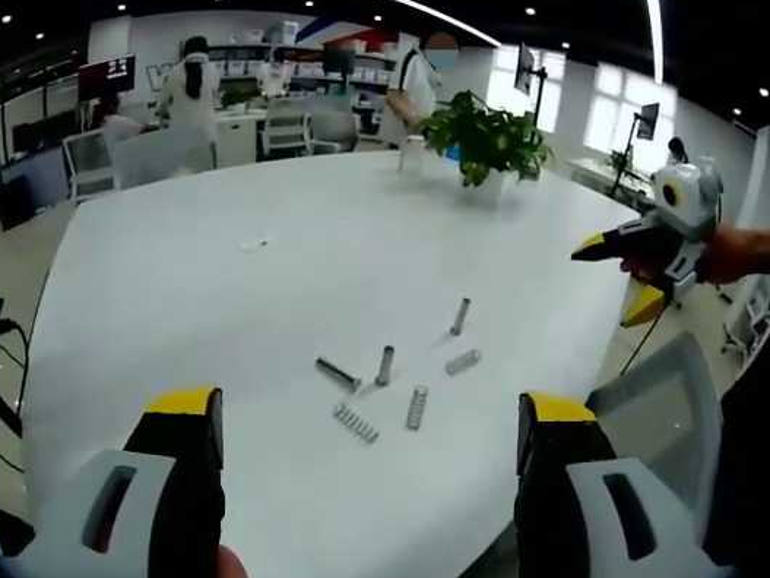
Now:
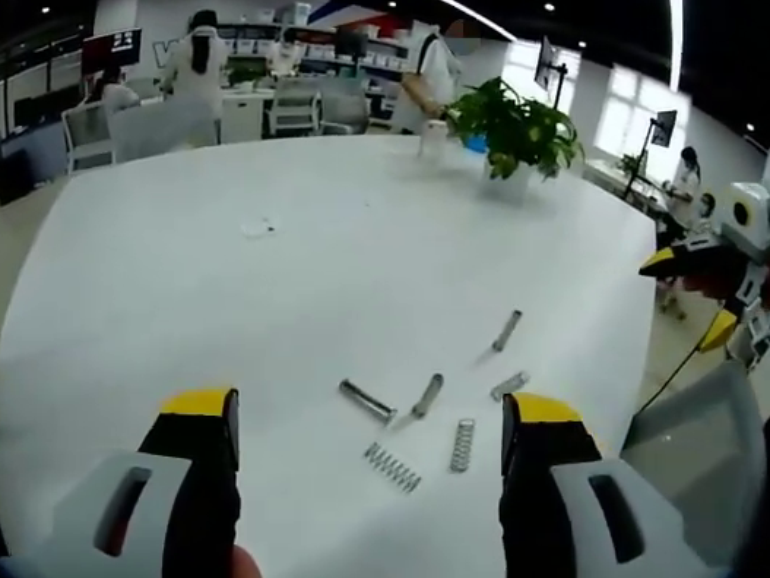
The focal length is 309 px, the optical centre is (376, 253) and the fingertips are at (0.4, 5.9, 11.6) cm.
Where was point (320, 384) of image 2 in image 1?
[300, 362]
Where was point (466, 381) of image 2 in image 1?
[425, 358]
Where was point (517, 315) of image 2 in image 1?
[466, 302]
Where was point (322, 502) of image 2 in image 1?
[298, 451]
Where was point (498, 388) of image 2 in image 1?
[453, 364]
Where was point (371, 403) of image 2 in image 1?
[341, 375]
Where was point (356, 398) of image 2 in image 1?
[329, 372]
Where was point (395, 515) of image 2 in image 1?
[356, 463]
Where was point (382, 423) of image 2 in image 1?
[350, 391]
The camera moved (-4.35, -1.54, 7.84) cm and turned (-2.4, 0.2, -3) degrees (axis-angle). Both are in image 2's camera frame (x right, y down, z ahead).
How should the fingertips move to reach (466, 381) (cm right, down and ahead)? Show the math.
In image 1: (425, 358)
Lens distortion: too large to triangulate
Estimated depth ≈ 30.0 cm
Right of the camera ≈ 9.6 cm
Down from the camera ≈ 13.6 cm
Offset = (right, down, depth) - fingertips = (9.6, 13.6, 30.0) - (0.4, 5.9, 11.6) = (9.2, 7.7, 18.4) cm
Between the fingers? no
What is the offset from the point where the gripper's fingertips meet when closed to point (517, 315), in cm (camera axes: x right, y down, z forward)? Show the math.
In image 1: (466, 302)
Lens distortion: too large to triangulate
Estimated depth ≈ 31.6 cm
Right of the camera ≈ 15.9 cm
Down from the camera ≈ 6.9 cm
Offset = (right, down, depth) - fingertips = (15.9, 6.9, 31.6) - (0.4, 5.9, 11.6) = (15.5, 1.0, 20.0) cm
Between the fingers? no
